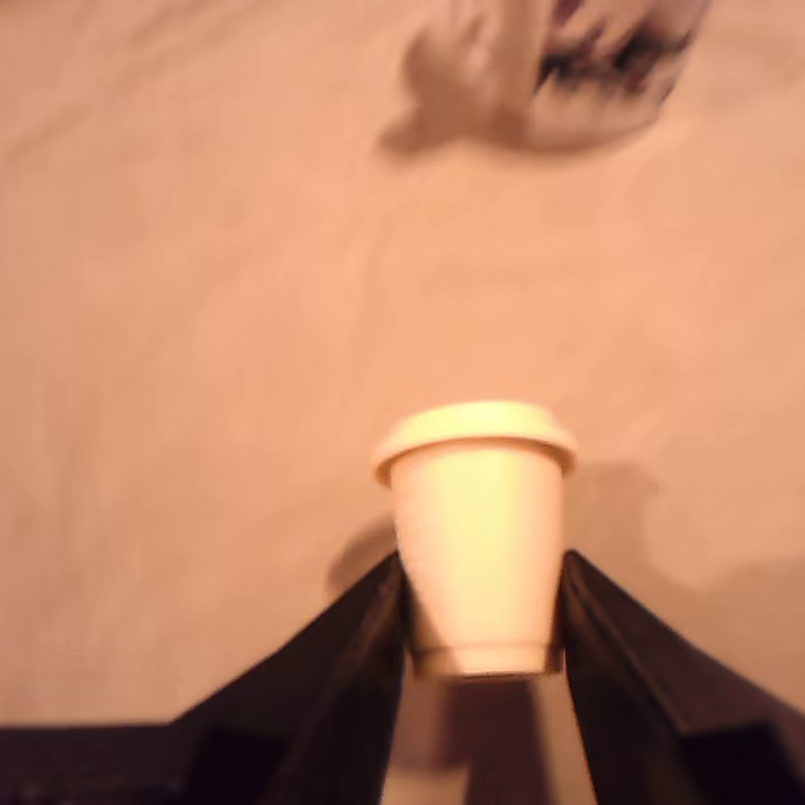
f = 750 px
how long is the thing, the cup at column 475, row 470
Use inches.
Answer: 1.6 in
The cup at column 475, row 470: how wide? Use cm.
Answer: 2.7 cm
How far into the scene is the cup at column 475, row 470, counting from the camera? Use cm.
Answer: 12.0 cm
